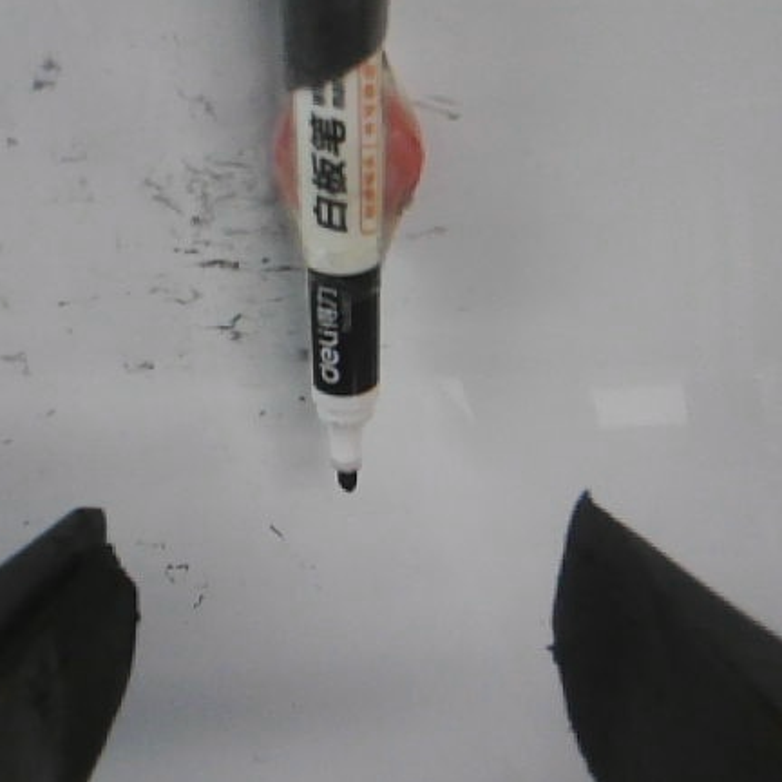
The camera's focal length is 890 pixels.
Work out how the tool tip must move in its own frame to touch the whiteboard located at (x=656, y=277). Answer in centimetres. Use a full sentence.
Using the gripper's own axes, the move from the fingertips to the whiteboard located at (x=656, y=277) is 7.0 cm right, 2.2 cm up and 9.6 cm forward.
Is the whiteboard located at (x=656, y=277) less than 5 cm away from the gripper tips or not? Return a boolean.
false
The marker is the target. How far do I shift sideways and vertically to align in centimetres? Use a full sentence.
Lining up the fingers on the marker means moving them 0.2 cm right and 5.3 cm up.
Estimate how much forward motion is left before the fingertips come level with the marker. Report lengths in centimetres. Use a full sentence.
The approach-axis offset between the TCP and the marker is 6.3 cm.
